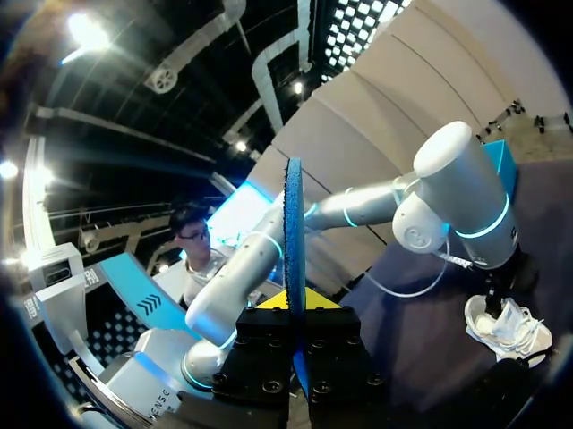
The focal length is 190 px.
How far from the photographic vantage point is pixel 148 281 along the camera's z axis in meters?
1.845

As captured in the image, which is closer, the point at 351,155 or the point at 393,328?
the point at 393,328

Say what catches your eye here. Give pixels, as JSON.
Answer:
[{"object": "insole", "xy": [295, 242]}]

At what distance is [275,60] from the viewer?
13.604ft

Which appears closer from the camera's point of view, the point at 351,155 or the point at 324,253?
the point at 351,155

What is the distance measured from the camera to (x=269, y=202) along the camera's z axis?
1.935m

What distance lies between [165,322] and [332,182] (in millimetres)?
2576

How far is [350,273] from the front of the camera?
7.089ft

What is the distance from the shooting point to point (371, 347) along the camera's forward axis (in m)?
0.523

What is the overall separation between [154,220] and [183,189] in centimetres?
161.2

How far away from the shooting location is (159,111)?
11.171ft

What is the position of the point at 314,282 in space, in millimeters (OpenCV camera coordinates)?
(191, 798, 2288)

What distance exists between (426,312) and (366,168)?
158.2 centimetres

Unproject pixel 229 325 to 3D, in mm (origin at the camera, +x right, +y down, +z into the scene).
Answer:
(-126, 191, 284)

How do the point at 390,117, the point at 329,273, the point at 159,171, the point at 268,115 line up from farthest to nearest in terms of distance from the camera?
the point at 268,115 > the point at 159,171 > the point at 329,273 > the point at 390,117

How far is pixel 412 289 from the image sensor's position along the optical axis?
1.872 ft

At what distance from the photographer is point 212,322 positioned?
272mm

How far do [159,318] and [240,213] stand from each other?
1.704m
